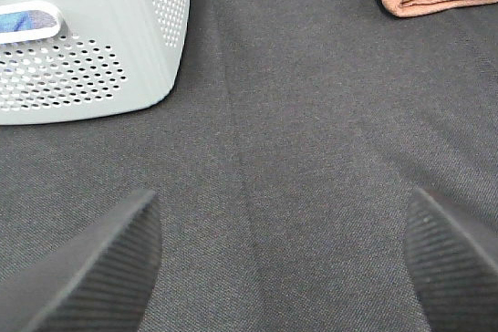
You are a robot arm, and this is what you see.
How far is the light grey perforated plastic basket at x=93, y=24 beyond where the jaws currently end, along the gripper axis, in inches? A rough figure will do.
10 inches from the fingertips.
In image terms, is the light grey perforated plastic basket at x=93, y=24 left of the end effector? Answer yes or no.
Yes
